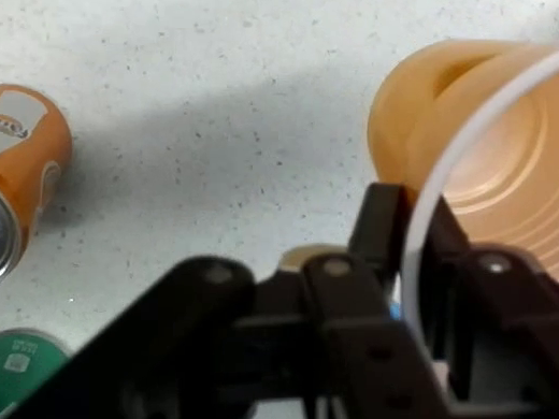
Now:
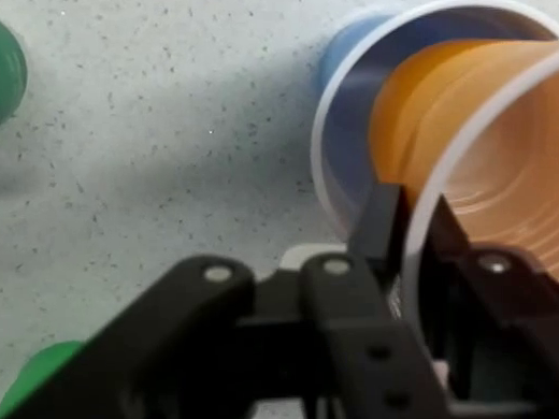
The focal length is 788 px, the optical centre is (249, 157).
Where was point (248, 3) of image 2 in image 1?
hidden
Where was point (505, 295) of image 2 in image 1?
on the gripper
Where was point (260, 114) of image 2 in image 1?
hidden
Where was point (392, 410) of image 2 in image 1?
on the gripper
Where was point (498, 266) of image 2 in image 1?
on the gripper
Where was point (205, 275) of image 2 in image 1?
on the gripper
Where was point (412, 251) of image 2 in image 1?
on the gripper
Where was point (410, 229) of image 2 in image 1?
on the gripper
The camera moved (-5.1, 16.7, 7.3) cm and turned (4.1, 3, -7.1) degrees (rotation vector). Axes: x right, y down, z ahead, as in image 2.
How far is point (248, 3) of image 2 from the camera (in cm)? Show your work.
In image 1: hidden, so can't triangulate
Depth: about 34.8 cm
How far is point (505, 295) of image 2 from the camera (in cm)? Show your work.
In image 1: it moves with the camera, so can't triangulate
Depth: about 11.8 cm
